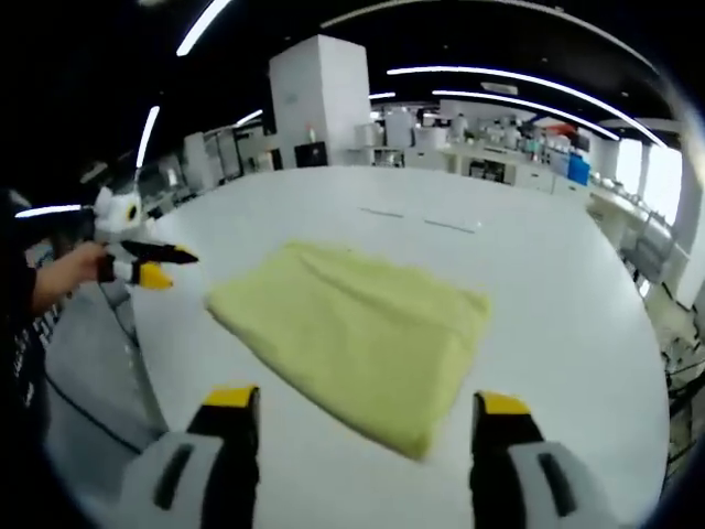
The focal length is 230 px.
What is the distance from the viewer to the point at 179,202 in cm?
367.4

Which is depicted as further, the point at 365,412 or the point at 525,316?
the point at 525,316

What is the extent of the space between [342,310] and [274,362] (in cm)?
9.8

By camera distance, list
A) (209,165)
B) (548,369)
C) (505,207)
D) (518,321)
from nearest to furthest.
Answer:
(548,369) → (518,321) → (505,207) → (209,165)

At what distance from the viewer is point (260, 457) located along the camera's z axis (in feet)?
0.472

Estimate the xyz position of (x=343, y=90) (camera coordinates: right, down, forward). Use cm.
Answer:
(-27.4, -269.4, 241.8)

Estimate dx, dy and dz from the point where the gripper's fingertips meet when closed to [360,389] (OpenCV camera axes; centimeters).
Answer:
(-1.3, 4.1, 6.6)

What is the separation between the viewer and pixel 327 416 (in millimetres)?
176

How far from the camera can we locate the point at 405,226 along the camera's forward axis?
470 mm

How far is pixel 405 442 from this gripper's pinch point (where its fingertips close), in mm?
78

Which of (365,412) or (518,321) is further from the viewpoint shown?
(518,321)

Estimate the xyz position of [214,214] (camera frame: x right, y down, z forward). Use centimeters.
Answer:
(-58.6, -27.1, 75.1)

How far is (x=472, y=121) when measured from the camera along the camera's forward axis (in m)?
3.986

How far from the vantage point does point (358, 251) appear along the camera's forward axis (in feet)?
1.292

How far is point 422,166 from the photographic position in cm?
216.5

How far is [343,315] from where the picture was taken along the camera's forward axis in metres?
0.265

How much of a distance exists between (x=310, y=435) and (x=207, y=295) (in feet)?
0.973

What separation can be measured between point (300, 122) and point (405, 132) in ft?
5.103

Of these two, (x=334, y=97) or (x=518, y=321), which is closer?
(x=518, y=321)

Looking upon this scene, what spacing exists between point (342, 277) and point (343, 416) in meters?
0.187

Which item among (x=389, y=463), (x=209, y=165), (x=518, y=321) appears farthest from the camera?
(x=209, y=165)

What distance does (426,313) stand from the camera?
247mm

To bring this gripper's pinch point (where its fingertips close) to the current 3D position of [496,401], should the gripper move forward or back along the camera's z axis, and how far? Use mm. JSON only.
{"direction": "back", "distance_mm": 48}

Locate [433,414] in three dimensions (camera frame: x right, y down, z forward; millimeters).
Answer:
(59, 110, 164)

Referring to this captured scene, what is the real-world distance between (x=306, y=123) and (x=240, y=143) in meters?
3.011

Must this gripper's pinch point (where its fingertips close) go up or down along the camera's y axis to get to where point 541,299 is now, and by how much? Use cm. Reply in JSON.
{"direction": "up", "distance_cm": 3.1}

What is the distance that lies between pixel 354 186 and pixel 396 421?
2.468 feet
